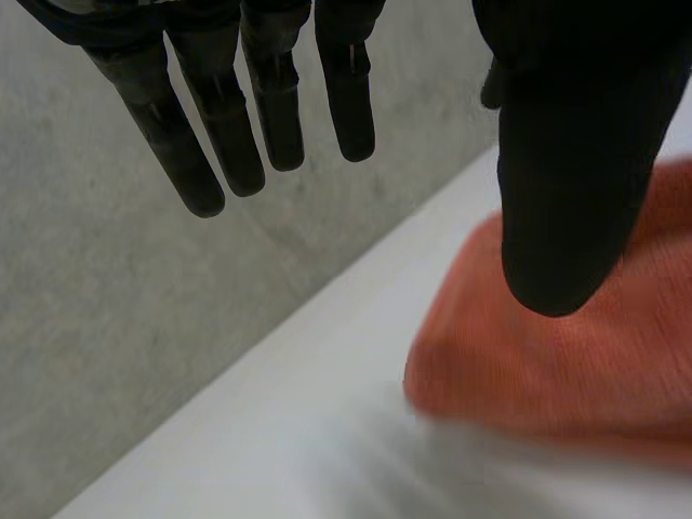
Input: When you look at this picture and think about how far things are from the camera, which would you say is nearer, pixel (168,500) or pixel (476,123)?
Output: pixel (168,500)
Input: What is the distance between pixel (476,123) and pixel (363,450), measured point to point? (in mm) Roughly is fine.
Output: 686
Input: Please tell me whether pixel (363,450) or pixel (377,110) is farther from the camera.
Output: pixel (377,110)
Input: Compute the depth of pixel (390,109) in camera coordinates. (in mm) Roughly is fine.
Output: 730
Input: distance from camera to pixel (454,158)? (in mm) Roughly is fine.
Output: 789
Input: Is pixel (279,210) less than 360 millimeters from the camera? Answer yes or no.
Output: no
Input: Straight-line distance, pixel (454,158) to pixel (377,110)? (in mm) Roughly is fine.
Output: 175
